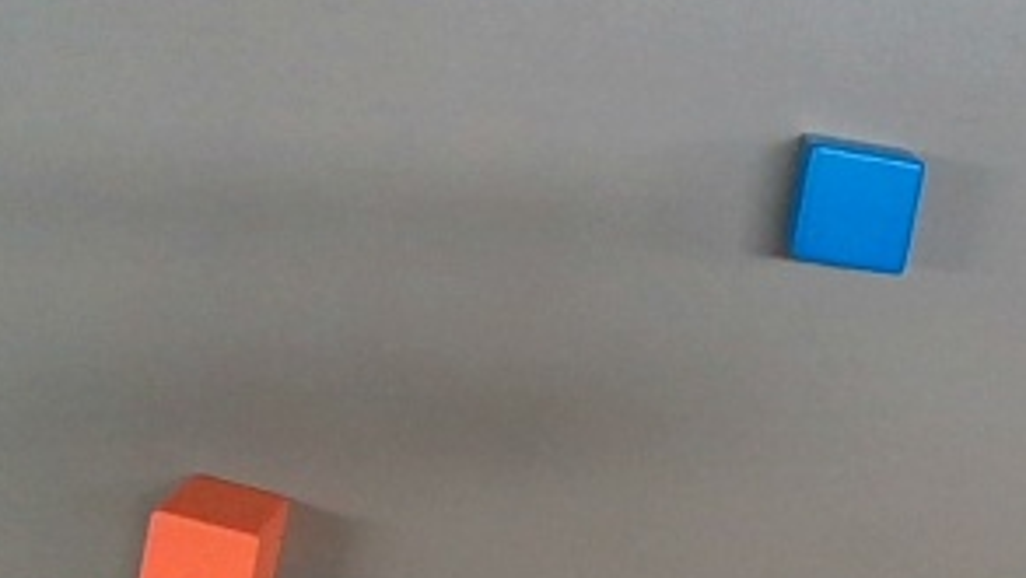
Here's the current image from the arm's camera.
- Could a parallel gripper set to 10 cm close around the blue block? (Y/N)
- Y
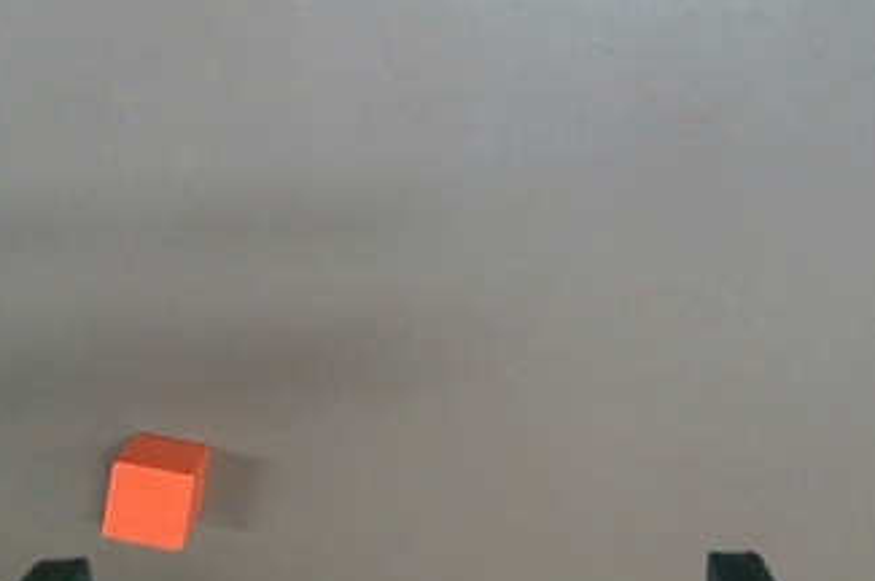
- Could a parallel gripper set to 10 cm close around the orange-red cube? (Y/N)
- Y
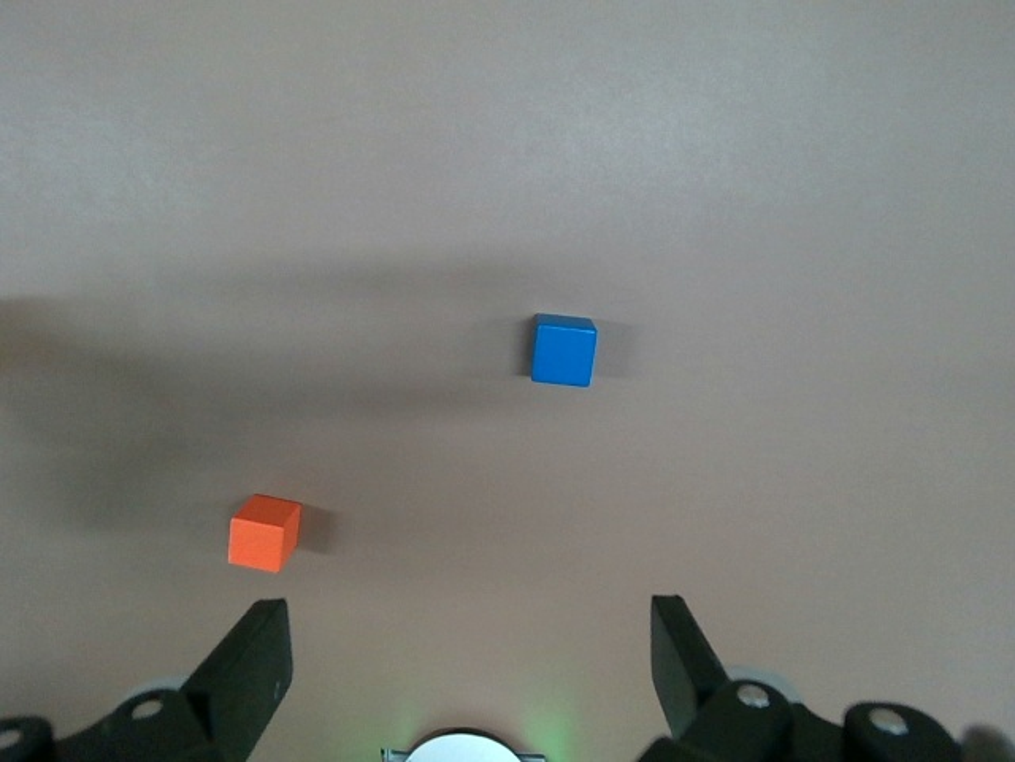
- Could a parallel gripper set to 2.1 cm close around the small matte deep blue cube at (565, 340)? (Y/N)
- N
